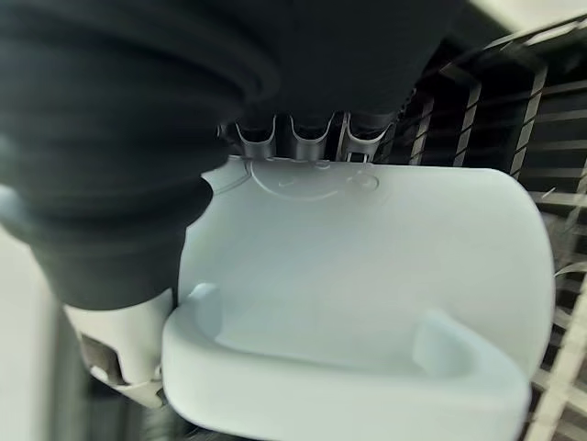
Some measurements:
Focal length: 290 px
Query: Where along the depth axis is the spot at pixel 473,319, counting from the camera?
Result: 9.1 centimetres
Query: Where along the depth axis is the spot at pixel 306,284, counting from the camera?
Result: 9.7 centimetres
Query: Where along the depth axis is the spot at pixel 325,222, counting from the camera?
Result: 10.4 centimetres
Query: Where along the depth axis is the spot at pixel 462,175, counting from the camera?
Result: 10.5 centimetres
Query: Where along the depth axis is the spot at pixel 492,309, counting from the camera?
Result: 9.1 centimetres
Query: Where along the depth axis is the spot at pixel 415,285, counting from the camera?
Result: 9.6 centimetres
